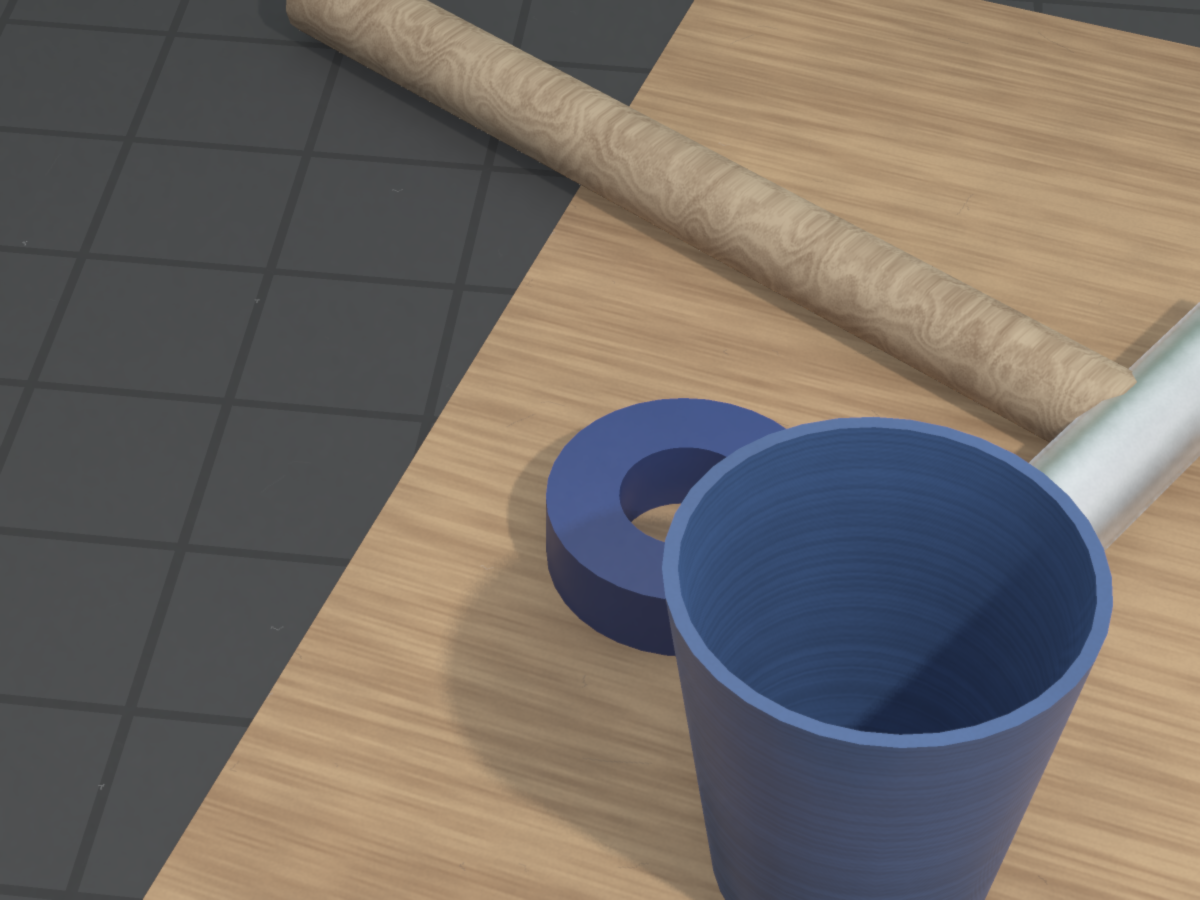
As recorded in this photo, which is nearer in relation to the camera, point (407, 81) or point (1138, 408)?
point (1138, 408)

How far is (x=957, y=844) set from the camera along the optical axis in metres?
0.495

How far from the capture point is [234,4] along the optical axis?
775 mm

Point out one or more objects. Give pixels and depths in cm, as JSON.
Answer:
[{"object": "cup", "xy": [876, 637], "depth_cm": 55.1}]

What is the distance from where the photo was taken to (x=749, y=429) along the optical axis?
619 mm

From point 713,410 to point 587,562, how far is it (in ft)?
0.192

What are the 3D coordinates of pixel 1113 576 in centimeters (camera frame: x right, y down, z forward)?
(12.1, 3.0, 61.2)

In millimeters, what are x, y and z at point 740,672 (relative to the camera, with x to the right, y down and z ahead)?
(29, 46, 542)

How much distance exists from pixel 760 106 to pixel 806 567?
9.31 inches

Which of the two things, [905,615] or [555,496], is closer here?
[905,615]

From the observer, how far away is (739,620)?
535 millimetres

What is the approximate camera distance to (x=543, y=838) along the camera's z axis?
55.6 centimetres

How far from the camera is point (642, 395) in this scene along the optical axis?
2.148 feet

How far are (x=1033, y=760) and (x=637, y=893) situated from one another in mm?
101

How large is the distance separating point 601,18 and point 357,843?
1.011 feet

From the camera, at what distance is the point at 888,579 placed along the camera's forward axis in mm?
542

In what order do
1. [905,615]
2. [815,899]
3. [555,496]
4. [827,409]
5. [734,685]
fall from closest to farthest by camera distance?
[734,685]
[815,899]
[905,615]
[555,496]
[827,409]

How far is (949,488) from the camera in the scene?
0.524 m
